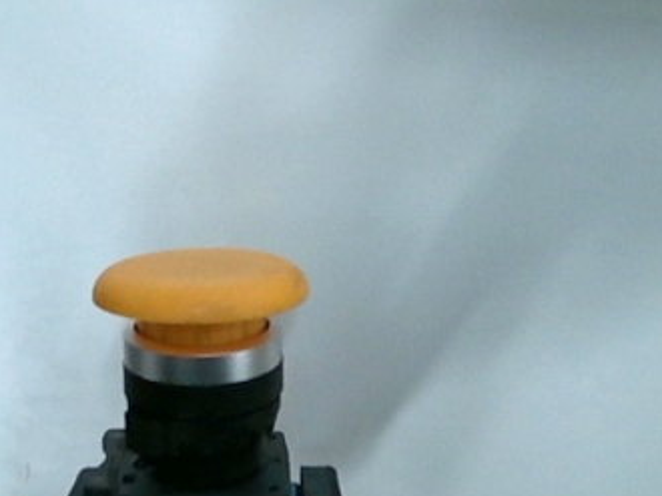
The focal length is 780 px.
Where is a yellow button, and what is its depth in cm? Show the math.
Position in the image: (197, 300)
Edges: (100, 307), (308, 292)
Size in pixels = sqrt((308 - 100)^2 + (307 - 292)^2) = 209 px
Real size: about 4.1 cm
Depth = focal length * real size / size in pixels = 780 * 4.1 / 209 = 15.3 cm
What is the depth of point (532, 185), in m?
0.194
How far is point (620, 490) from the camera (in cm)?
20.8
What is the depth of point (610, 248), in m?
0.196
